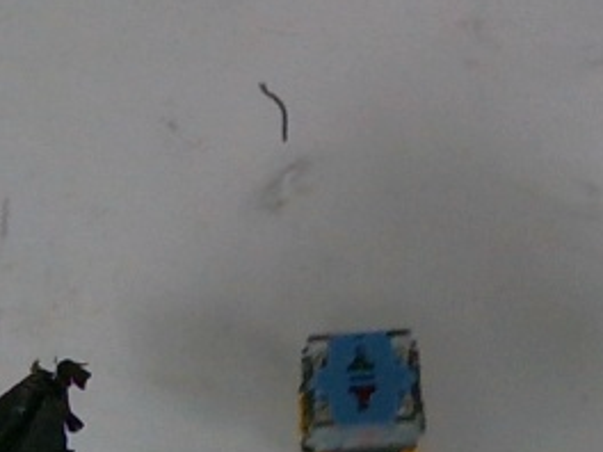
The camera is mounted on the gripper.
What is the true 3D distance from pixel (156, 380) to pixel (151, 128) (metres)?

roughly 0.119 m

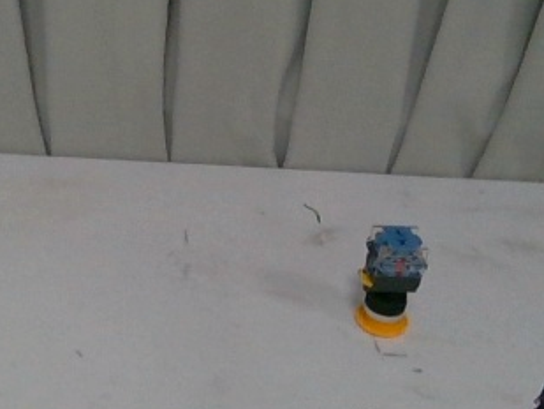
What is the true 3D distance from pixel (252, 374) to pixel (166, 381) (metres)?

roughly 0.058 m

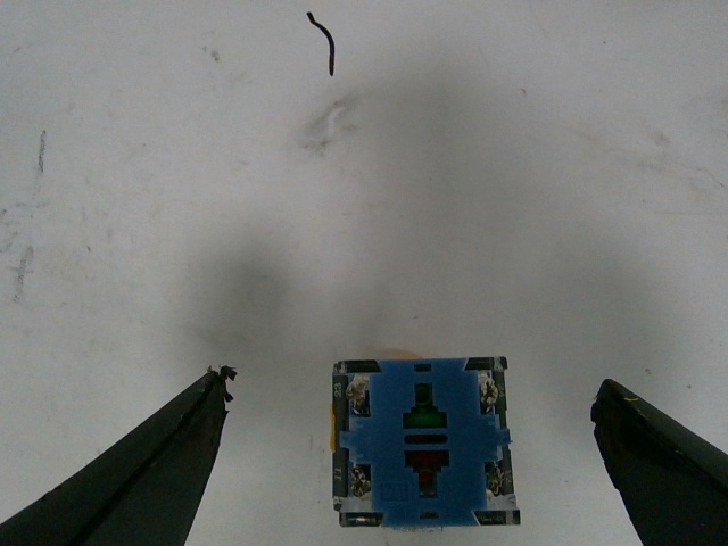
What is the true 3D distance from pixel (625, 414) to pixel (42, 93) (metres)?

roughly 0.244 m

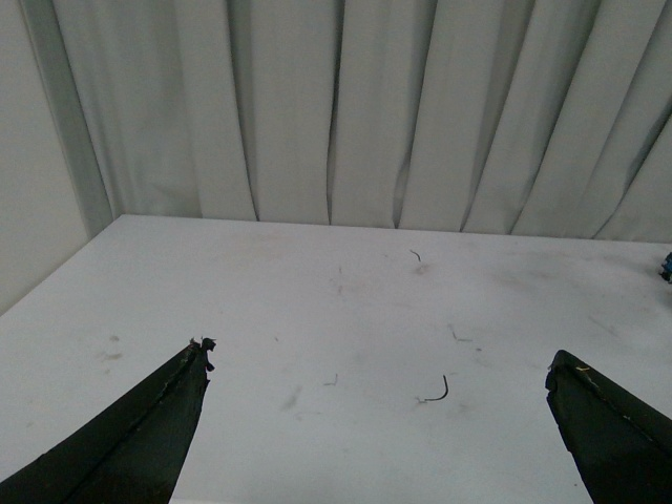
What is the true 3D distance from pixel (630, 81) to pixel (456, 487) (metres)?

roughly 0.537 m

